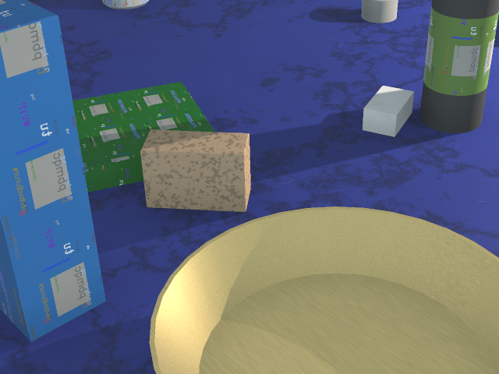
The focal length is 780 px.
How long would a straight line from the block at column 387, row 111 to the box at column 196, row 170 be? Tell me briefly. Best guess: 21cm.
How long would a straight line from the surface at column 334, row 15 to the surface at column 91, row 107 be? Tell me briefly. Best guess: 40cm.
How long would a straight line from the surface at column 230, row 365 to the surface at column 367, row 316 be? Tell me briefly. Best guess: 10cm.
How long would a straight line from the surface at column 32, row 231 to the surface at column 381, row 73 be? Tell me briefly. Best guess: 50cm.
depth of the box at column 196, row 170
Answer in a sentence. It's about 63cm away.
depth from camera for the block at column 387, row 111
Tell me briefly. 74cm.
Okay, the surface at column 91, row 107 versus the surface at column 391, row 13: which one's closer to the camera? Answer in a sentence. The closer one is the surface at column 91, row 107.
